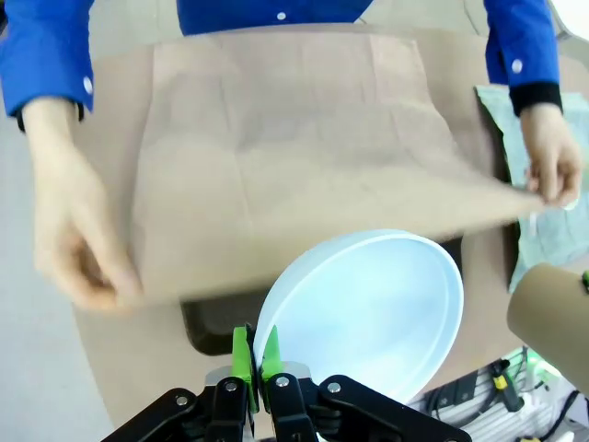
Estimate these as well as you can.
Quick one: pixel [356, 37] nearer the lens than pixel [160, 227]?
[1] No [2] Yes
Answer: [1] No
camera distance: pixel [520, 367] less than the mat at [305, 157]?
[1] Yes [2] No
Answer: [2] No
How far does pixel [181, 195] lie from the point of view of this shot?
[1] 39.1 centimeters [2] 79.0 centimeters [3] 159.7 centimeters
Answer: [1] 39.1 centimeters
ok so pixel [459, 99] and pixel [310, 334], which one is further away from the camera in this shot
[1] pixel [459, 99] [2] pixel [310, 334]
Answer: [1] pixel [459, 99]
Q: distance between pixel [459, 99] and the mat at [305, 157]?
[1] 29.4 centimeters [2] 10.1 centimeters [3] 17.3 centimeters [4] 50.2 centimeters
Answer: [1] 29.4 centimeters
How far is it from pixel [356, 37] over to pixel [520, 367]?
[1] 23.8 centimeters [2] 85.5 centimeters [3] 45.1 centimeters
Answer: [2] 85.5 centimeters
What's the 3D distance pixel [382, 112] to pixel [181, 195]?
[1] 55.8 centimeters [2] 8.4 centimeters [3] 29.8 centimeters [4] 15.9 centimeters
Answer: [3] 29.8 centimeters
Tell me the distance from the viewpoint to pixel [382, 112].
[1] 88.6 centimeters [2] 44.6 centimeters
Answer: [2] 44.6 centimeters
